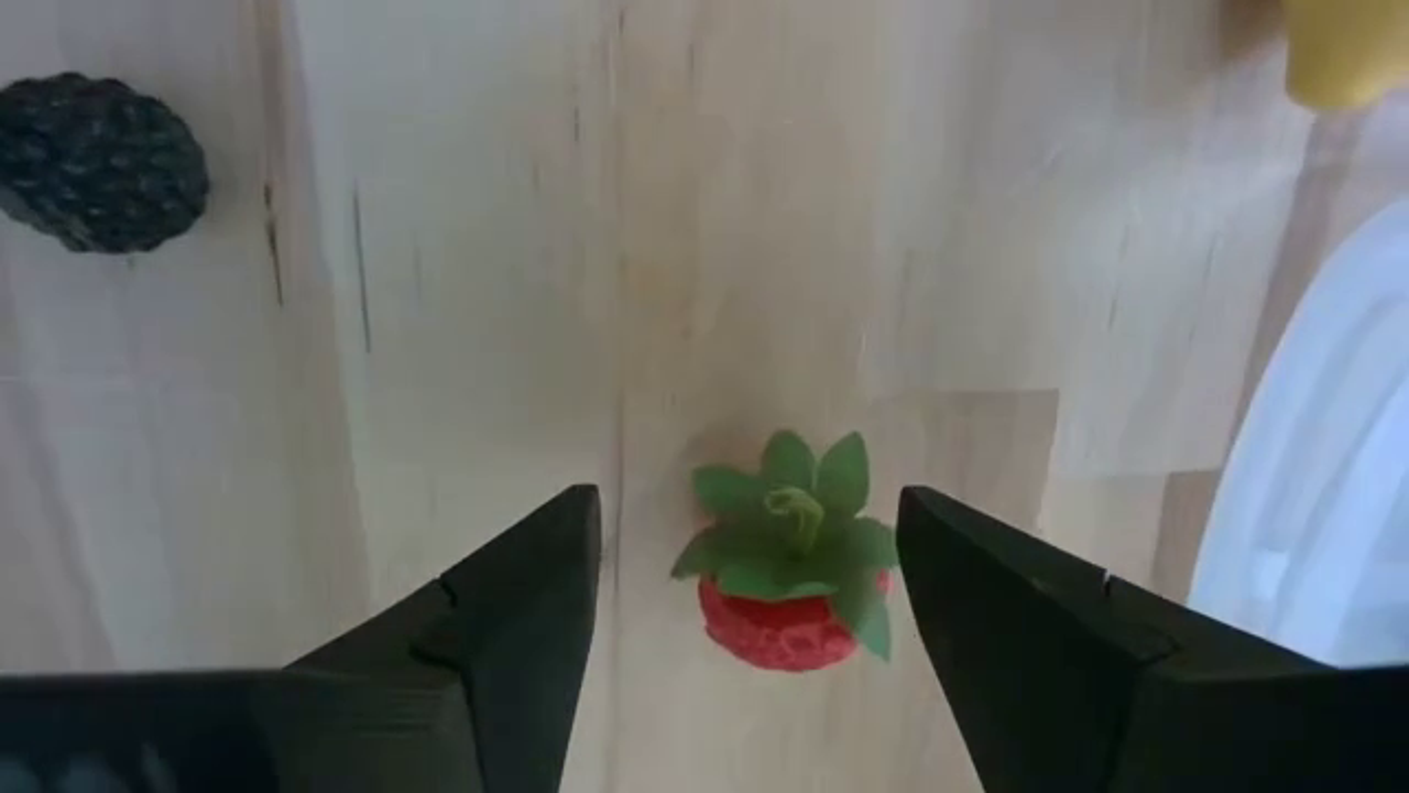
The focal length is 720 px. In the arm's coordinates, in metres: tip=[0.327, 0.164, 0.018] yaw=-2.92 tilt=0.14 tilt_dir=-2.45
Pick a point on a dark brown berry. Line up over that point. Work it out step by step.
Dark brown berry: pixel (100, 161)
Spot straight below the gripper: (738, 453)
Offset right in the image ~ -0.085 m
Offset up in the image ~ 0.051 m
Image right, in the arm's axes = (cos(yaw), sin(yaw)) = (cos(-2.92), sin(-2.92)) = (-0.976, -0.220)
Image up, in the arm's axes = (-sin(yaw), cos(yaw)) = (0.220, -0.976)
Move = offset right * image right + offset up * image up = -0.085 * (-0.976, -0.220) + 0.051 * (0.220, -0.976) = (0.094, -0.031) m
New position = tip + move = (0.327, 0.164) + (0.094, -0.031) = (0.421, 0.133) m
Length of the move = sqrt(0.094**2 + (-0.031)**2) = 0.099 m
Lined up before moving (within 0.02 m)? 0.099 >= 0.02, so no
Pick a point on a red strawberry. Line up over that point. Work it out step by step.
Red strawberry: pixel (784, 593)
Spot straight below the gripper: (738, 453)
Offset right in the image ~ 0.003 m
Offset up in the image ~ -0.013 m
Image right, in the arm's axes = (cos(yaw), sin(yaw)) = (cos(-2.92), sin(-2.92)) = (-0.976, -0.220)
Image up, in the arm's axes = (-sin(yaw), cos(yaw)) = (0.220, -0.976)
Move = offset right * image right + offset up * image up = 0.003 * (-0.976, -0.220) + (-0.013) * (0.220, -0.976) = (-0.006, 0.012) m
New position = tip + move = (0.327, 0.164) + (-0.006, 0.012) = (0.321, 0.176) m
Length of the move = sqrt((-0.006)**2 + 0.012**2) = 0.013 m
Lined up before moving (within 0.02 m)? 0.013 < 0.02, so yes
